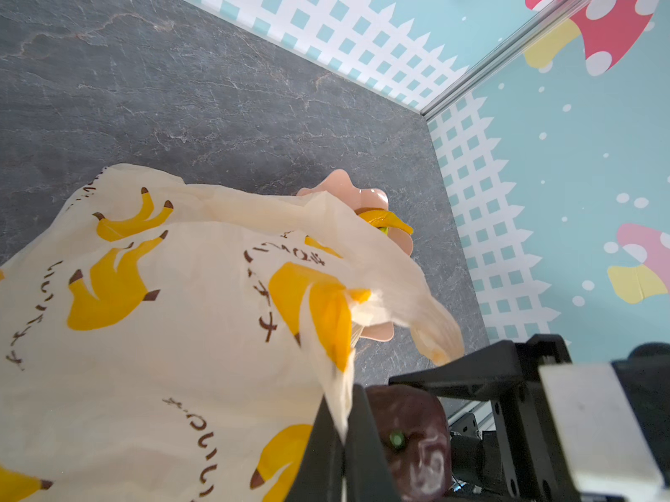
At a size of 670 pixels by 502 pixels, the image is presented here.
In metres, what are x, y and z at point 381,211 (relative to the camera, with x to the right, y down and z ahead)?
(0.082, -0.064, 0.486)

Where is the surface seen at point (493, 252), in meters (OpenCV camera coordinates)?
(0.421, 0.002, 0.732)

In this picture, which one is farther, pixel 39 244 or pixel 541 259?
pixel 541 259

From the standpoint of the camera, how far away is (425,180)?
2.397 feet

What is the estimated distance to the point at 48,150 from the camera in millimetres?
292

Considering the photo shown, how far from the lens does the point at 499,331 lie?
726mm

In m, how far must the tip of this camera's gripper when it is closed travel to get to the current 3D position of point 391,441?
0.075

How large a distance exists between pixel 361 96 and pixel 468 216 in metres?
0.424

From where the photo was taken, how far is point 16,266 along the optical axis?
0.208 m

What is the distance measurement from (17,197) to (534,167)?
2.871ft

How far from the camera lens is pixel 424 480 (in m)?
0.142

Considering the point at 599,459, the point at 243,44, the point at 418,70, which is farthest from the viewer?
the point at 418,70

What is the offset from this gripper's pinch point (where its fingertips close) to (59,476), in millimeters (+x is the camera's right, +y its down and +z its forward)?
(-149, 64, 62)

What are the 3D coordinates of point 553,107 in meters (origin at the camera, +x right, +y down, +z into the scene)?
(0.502, -0.308, 0.621)

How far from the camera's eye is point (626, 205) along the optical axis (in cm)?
53.2

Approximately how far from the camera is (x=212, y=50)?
44.2cm

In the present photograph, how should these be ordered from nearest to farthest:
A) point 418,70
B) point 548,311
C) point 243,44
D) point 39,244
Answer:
point 39,244 → point 243,44 → point 548,311 → point 418,70

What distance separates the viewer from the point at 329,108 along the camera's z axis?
0.575 metres

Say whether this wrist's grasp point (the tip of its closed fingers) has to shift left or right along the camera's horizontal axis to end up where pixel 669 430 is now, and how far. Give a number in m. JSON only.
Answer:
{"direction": "right", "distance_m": 0.089}

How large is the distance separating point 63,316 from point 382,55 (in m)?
0.725

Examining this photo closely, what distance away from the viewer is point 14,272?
0.205m

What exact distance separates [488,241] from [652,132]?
352 millimetres

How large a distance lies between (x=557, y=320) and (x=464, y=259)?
0.761 ft

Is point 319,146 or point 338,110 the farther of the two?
point 338,110

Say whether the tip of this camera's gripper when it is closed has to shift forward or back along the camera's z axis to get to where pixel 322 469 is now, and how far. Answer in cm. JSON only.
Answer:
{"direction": "back", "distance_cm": 3.2}

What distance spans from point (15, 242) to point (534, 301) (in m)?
0.872

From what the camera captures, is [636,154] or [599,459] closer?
[599,459]
